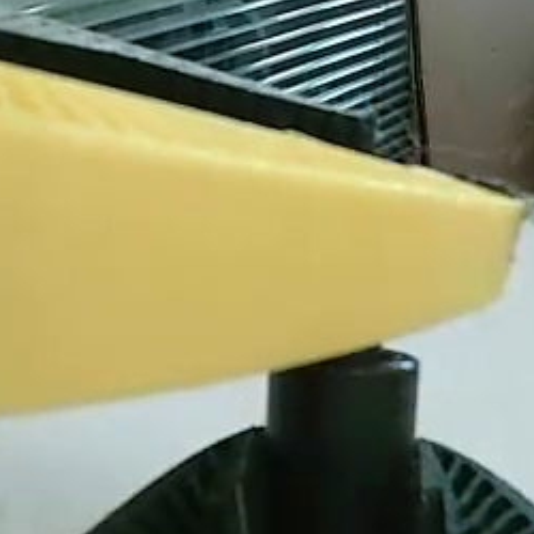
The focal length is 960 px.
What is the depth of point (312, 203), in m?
0.096
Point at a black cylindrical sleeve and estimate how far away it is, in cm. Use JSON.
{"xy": [338, 526], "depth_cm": 12.0}
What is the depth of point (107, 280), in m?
0.081
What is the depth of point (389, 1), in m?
1.489
